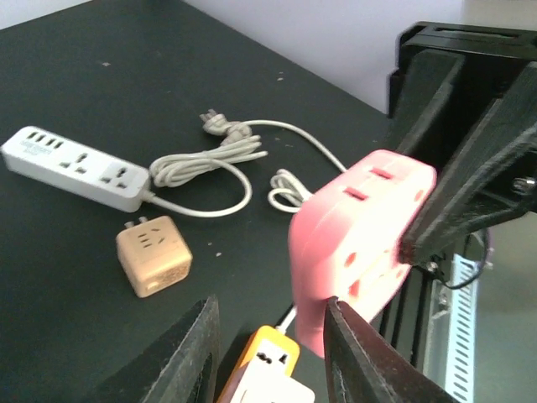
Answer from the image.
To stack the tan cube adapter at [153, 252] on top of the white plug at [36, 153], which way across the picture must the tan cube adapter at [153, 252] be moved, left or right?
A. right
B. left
B
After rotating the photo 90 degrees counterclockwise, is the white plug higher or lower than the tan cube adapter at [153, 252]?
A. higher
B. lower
B
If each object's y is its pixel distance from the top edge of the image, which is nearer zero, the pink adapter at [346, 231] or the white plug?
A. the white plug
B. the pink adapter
A
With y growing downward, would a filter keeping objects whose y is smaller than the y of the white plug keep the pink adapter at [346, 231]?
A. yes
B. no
B
